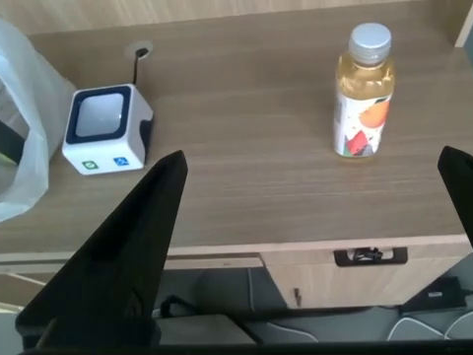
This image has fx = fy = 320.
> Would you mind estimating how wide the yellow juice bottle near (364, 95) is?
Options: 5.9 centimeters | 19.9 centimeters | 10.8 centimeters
5.9 centimeters
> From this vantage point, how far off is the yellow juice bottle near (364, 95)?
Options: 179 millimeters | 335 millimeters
335 millimeters
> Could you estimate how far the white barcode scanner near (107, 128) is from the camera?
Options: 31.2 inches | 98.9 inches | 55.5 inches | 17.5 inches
17.5 inches
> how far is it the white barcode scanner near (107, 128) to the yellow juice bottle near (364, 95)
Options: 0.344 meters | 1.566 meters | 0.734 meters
0.344 meters
